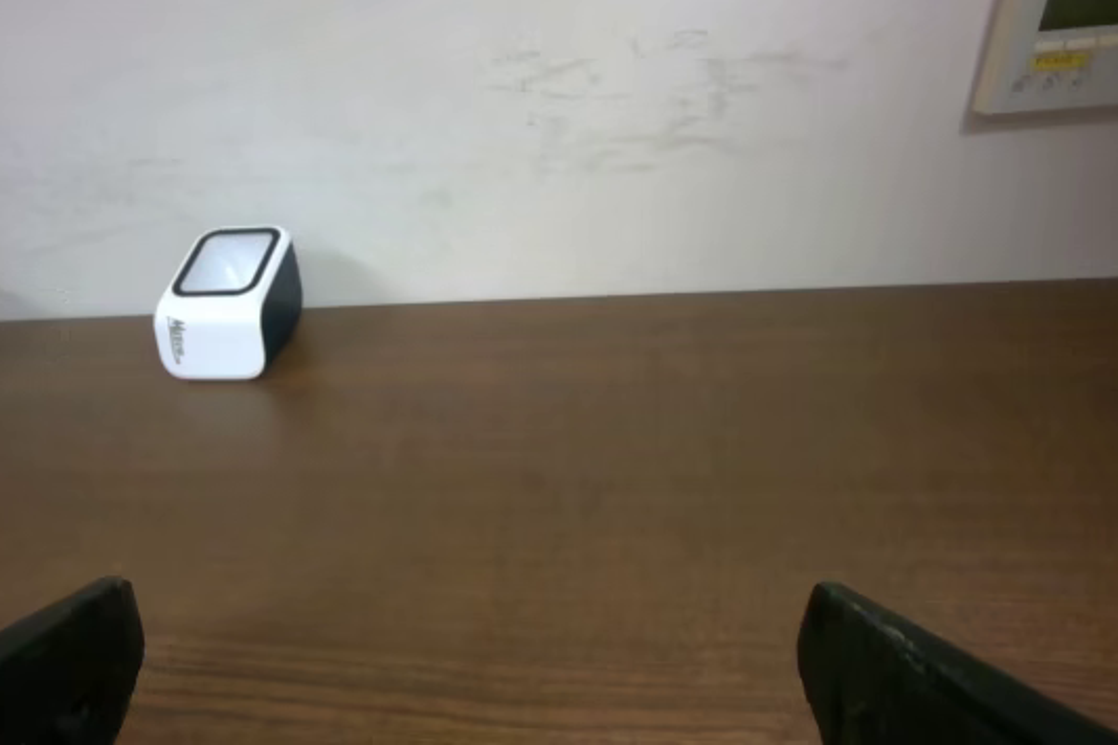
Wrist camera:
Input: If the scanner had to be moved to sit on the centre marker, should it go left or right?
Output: right
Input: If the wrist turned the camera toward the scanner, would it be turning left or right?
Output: left
